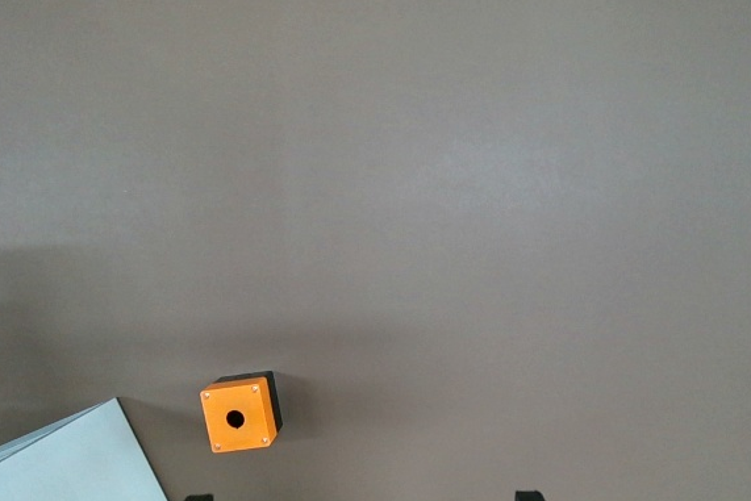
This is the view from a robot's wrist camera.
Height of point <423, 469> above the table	0.0 centimeters
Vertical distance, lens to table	62.0 centimeters
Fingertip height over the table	46.8 centimeters
